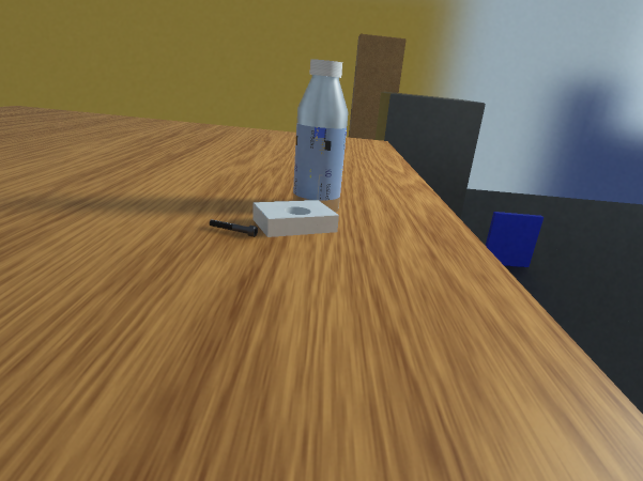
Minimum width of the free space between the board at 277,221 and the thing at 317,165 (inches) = 0.2
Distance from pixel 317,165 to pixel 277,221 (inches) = 3.4
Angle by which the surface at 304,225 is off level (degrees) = 90
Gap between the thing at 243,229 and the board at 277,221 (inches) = 0.3
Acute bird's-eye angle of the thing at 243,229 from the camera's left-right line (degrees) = 19
